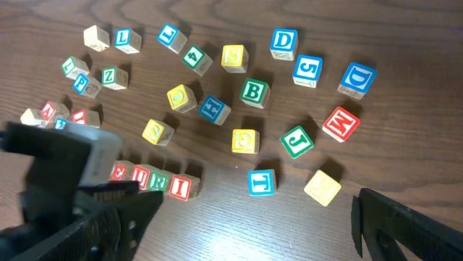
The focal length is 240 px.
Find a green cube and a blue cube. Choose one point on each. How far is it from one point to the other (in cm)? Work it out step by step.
Green cube: at (255, 95), depth ≈ 30.8 cm
Blue cube: at (307, 69), depth ≈ 29.0 cm
Difference across the image ≈ 7.0 cm
Depth difference = 30.8 - 29.0 = 1.8 cm
Distance = √(difference across the image² + depth difference²) = √(7.0² + 1.8²) = 7.2 cm
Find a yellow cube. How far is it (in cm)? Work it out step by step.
Location: (322, 188)
Edge pixels: (314, 199), (330, 177)
Size in the image = √((330 - 314)² + (199 - 177)²) = 27 px
Physical size ≈ 3.1 cm
Distance = focal length × physical size / size in the image = 240 × 3.1 / 27 = 27.6 cm
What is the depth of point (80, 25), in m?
0.481
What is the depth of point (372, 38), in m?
0.298
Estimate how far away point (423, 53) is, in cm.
27.8
